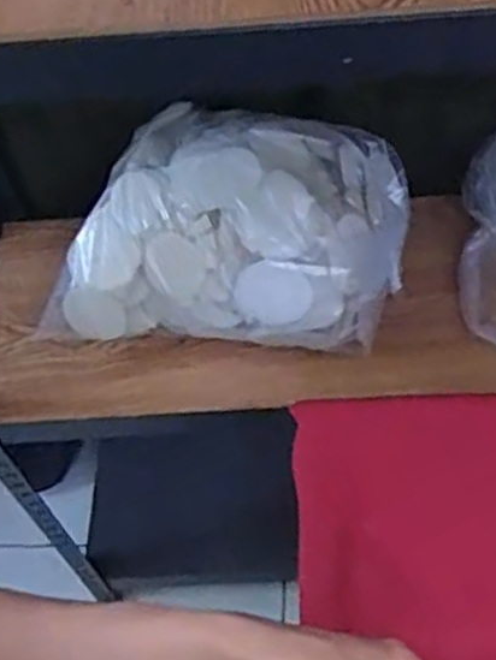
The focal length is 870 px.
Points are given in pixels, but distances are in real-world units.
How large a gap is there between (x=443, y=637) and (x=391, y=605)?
4.9cm

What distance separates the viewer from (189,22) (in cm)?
55.5

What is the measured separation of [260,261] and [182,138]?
0.17 m

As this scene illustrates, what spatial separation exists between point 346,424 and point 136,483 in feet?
3.22

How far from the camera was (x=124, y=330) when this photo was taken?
3.141ft

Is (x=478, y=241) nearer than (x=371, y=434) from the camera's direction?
No

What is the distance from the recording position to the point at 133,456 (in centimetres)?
163.6

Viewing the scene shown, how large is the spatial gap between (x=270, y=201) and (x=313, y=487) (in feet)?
0.94

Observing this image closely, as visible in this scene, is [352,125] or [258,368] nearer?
[352,125]

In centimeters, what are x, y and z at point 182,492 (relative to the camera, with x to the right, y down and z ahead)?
(-11.8, 29.7, 164.7)

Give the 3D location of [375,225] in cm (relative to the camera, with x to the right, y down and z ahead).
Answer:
(13.2, -10.9, 88.0)

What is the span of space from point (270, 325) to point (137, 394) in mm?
201

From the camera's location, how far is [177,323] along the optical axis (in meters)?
0.94

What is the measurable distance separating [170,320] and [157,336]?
0.09 meters

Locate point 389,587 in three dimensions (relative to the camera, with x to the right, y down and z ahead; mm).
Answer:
(112, 201, 693)

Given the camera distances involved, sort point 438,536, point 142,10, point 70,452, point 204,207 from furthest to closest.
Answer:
point 70,452
point 204,207
point 438,536
point 142,10

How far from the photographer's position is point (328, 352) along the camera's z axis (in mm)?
971

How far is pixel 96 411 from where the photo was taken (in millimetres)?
998

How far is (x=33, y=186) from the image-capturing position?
1.15 meters

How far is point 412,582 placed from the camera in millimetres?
691

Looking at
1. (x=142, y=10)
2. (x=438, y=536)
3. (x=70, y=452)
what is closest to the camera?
(x=142, y=10)

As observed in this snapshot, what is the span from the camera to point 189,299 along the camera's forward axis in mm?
926

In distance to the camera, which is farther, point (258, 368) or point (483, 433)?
point (258, 368)
